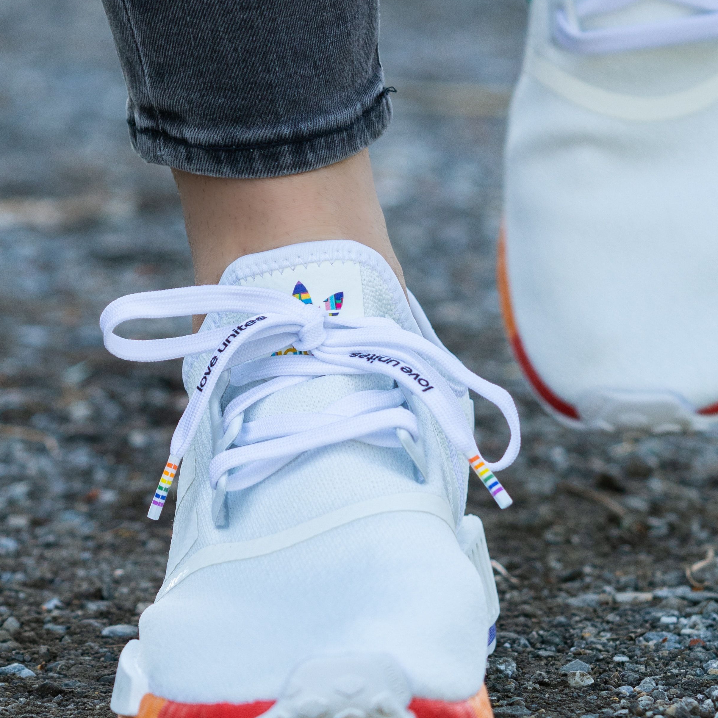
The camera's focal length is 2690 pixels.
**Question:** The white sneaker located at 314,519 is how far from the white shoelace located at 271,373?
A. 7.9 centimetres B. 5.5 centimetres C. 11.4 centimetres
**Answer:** B. 5.5 centimetres

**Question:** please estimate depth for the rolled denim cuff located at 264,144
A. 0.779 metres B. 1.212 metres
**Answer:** A. 0.779 metres

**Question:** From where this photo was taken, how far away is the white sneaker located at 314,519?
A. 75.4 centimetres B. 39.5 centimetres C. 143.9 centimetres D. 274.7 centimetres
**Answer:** A. 75.4 centimetres

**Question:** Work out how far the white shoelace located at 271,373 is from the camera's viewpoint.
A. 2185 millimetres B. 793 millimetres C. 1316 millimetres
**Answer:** B. 793 millimetres

